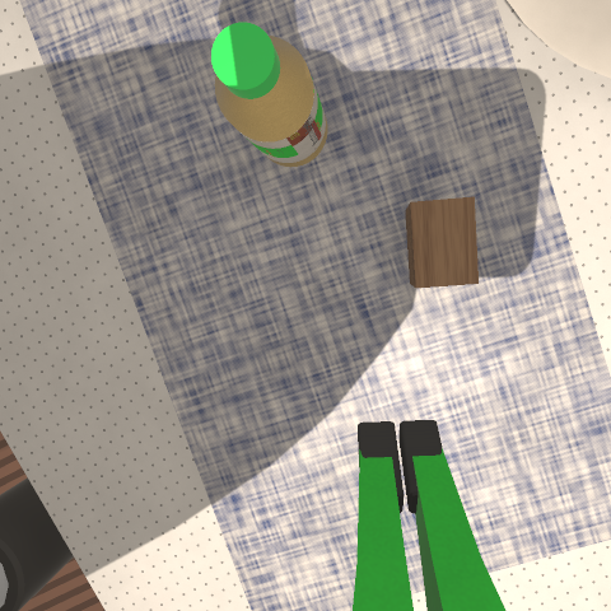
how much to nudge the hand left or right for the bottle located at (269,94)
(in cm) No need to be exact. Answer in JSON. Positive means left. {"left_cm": 5}
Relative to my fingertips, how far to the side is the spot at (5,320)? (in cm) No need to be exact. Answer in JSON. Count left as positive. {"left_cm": 28}
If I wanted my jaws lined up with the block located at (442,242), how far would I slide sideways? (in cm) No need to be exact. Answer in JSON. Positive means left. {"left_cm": -5}
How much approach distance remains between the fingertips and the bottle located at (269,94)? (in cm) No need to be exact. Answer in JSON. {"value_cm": 18}
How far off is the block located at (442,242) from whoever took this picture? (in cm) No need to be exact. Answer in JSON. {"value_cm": 29}
